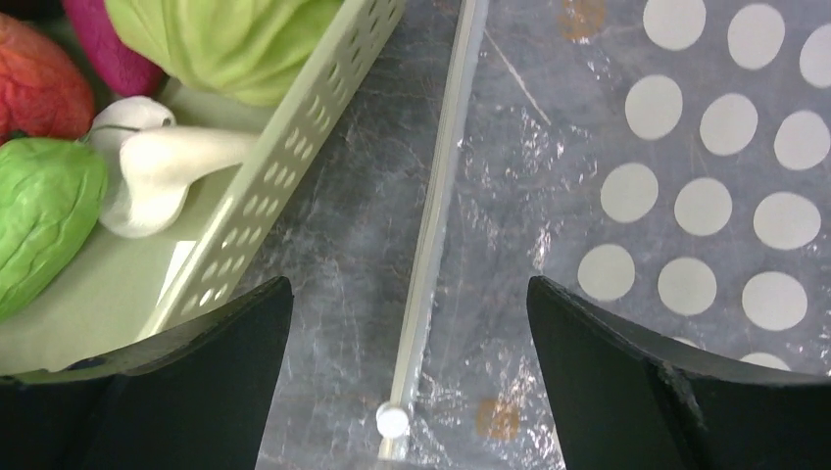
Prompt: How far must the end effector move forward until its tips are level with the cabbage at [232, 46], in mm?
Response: 55mm

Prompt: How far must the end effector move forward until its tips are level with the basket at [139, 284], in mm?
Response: 32mm

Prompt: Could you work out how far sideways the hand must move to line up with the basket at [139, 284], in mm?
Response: 134mm left

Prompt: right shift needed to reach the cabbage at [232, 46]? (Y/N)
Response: N

